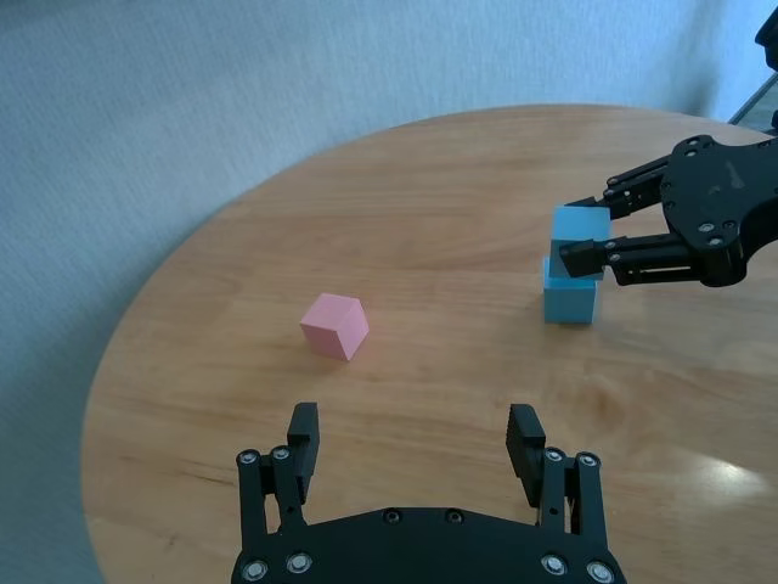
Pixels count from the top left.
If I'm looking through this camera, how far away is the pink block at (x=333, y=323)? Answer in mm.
Depth: 304 mm.
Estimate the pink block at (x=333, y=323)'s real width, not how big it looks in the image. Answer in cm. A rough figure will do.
Best guess: 4 cm.
